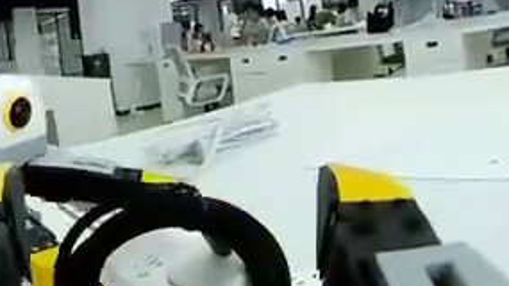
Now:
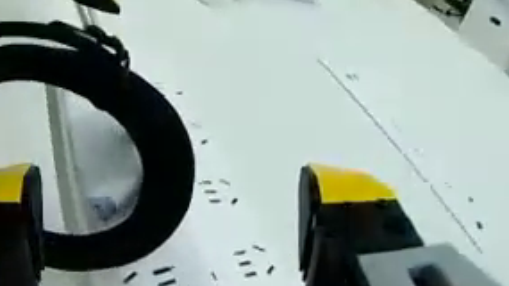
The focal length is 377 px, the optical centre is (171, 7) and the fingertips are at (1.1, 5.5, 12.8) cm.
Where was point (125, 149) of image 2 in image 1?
[224, 259]
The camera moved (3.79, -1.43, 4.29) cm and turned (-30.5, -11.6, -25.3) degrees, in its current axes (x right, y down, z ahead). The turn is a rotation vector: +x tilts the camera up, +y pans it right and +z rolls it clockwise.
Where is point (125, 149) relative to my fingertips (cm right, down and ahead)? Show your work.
In image 1: (224, 259)
Lens distortion: too large to triangulate
Depth by eye ~ 13.6 cm
Right of the camera ~ -1.7 cm
Down from the camera ~ 5.4 cm
From the fingertips = (right, down, depth) - fingertips = (-1.7, 5.4, 13.6) - (1.1, 5.5, 12.8) = (-2.8, -0.1, 0.8) cm
Between the fingers? maybe
